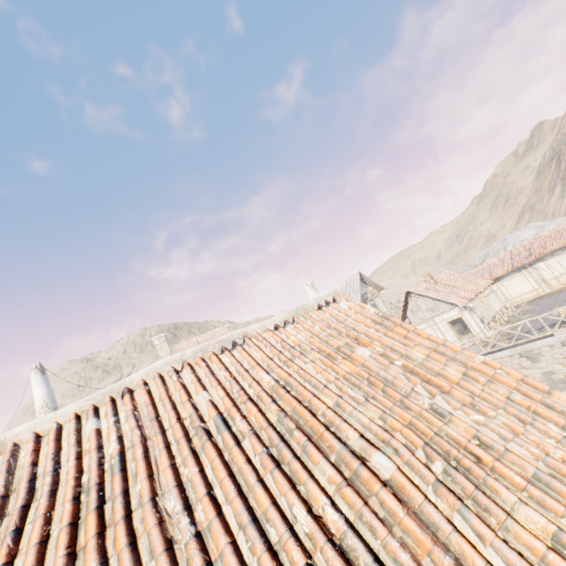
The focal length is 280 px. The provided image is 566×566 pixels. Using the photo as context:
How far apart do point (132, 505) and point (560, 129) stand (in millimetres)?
101587

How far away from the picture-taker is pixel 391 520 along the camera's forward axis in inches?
82.9

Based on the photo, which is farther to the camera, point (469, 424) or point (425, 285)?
point (425, 285)

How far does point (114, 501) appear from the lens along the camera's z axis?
2379 millimetres

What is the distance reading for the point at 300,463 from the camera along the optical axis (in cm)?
252

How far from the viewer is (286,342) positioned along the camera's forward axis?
412cm

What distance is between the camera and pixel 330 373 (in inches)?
137

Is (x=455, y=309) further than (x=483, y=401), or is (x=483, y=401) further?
(x=455, y=309)

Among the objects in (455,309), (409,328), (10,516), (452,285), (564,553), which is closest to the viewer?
(564,553)

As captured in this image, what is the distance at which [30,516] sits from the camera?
2361 millimetres

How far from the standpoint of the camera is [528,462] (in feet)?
7.66

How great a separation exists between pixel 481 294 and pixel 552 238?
853cm

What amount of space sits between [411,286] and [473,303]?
444 cm

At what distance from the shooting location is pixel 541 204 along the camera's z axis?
6375cm

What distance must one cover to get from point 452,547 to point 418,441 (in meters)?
0.74

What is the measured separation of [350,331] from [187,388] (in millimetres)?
2444

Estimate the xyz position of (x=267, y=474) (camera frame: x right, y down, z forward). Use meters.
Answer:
(-0.14, 1.68, 2.48)

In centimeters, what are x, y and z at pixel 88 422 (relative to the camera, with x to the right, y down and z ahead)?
(-217, 155, 316)

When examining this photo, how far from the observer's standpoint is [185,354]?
13.1 feet

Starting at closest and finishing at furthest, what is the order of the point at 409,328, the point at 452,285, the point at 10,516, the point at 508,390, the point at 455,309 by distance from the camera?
the point at 10,516, the point at 508,390, the point at 409,328, the point at 455,309, the point at 452,285

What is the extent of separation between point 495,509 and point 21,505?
3.78 metres

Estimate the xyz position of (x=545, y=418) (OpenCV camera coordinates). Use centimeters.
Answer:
(252, 131, 272)
